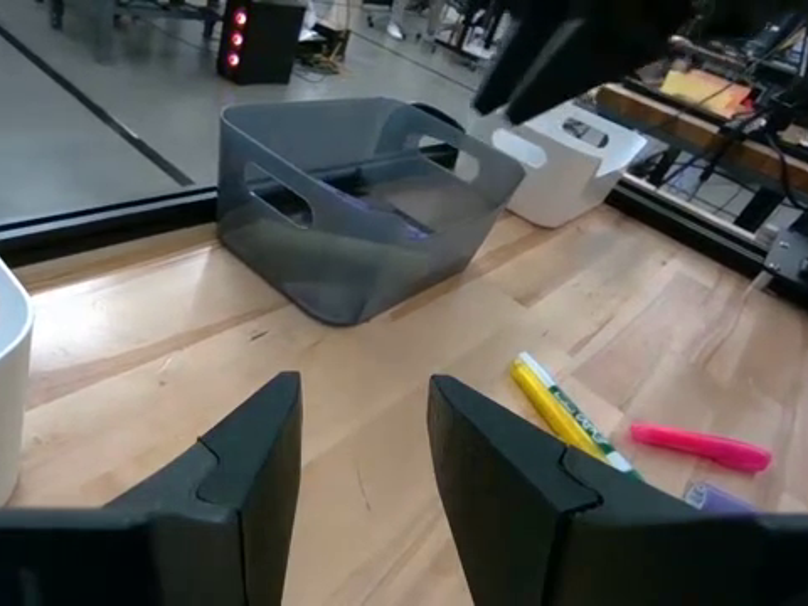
**Tell me how to nudge the arm so it's aiming right at the yellow highlighter at [559, 419]. (Unit: mm) Answer in a sentence.**
To face the yellow highlighter at [559, 419] head-on, the hand should translate 120 millimeters to the right and 107 millimeters down.

**How far ahead, along the approach direction, is the pink marker at [738, 455] from the gripper fingers? (Unit: mm) Answer in a sentence.**
Only counting the approach direction, the pink marker at [738, 455] is forward of the fingertip plane by 171 millimeters.

**What's the left-right and up-down distance between where the gripper is pointing and the pink marker at [738, 455]? (Unit: mm) Answer in a sentence.**
Along its own axes, the gripper should go toward the pink marker at [738, 455] by 230 millimeters to the right and 133 millimeters down.

**How far ahead of the fingertips is the yellow highlighter at [559, 419], measured along the gripper's pointing direction? (Unit: mm) Answer in a sentence.**
In the gripper's forward direction, the gap from the tips to the yellow highlighter at [559, 419] measures 167 millimeters.

